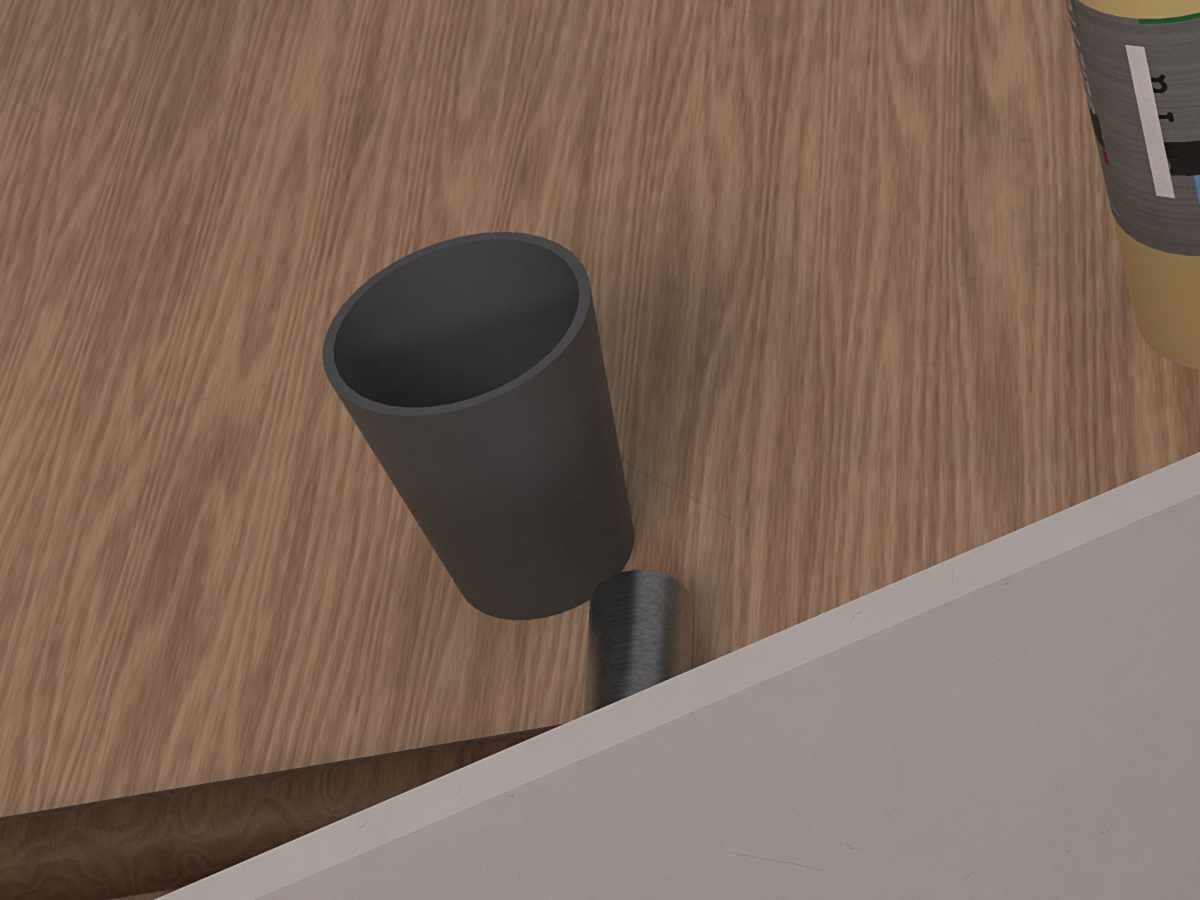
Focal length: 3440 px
From where the picture was taken, the cup at (504,451) is about 86 cm away.
In terms of distance to the camera, between point (158,404) and point (420,442) the larger belongs to point (158,404).
Comparing point (1159,605) with point (352,437), the nearer to the camera is point (1159,605).
Point (187,214) sits 109 cm from the camera.
